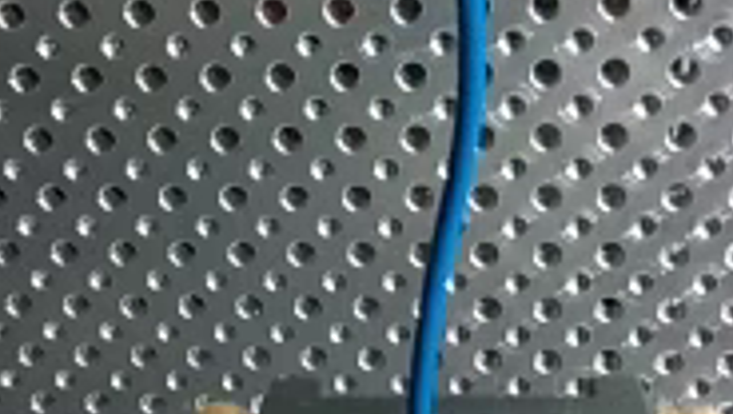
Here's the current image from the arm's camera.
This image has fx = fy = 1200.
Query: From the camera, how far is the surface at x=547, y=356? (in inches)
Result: 15.7 inches
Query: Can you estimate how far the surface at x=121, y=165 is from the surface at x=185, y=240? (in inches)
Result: 1.2 inches
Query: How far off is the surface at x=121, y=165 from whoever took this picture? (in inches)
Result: 15.3 inches
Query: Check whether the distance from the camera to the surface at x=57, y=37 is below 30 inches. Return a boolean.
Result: true
